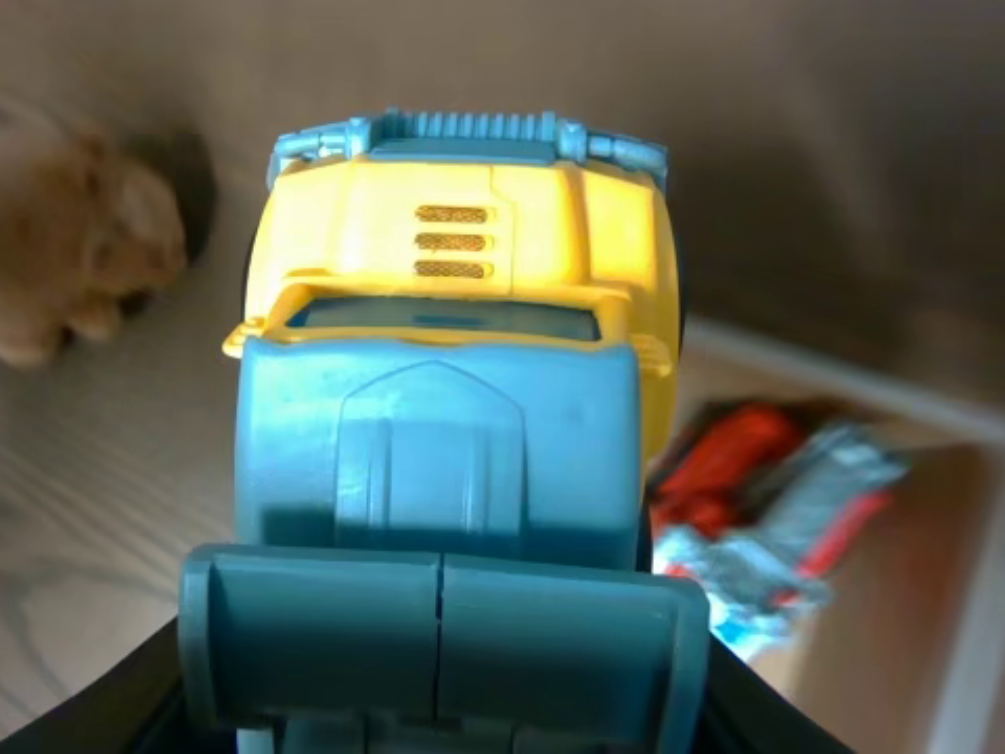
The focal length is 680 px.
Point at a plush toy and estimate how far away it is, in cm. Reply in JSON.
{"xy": [40, 227], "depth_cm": 25.8}
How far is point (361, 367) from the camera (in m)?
0.07
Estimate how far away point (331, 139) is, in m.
0.10
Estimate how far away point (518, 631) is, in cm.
6.3
